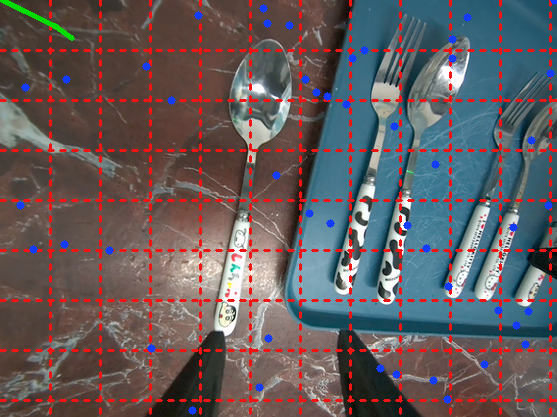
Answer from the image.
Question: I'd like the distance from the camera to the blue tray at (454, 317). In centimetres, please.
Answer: 23.8 centimeters

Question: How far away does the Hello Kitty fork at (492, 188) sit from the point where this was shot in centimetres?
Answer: 20.2 centimeters

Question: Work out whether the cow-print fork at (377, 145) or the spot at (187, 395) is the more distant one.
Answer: the cow-print fork at (377, 145)

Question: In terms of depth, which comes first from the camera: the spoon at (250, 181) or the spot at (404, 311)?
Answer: the spoon at (250, 181)

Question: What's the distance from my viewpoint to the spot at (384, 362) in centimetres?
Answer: 23.4 centimeters

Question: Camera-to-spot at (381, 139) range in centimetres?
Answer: 16.4 centimeters

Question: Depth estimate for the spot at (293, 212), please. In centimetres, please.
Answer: 17.3 centimeters

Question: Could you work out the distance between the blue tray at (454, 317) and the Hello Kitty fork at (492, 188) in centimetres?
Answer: 12.6 centimeters

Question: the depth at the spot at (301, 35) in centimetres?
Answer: 14.8 centimeters

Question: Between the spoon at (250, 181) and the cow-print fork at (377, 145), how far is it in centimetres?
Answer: 9.2 centimeters

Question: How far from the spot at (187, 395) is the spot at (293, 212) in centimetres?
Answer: 12.4 centimeters

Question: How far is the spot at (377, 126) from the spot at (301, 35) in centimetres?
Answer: 7.7 centimeters

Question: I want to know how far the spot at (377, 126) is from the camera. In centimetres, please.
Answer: 16.8 centimeters

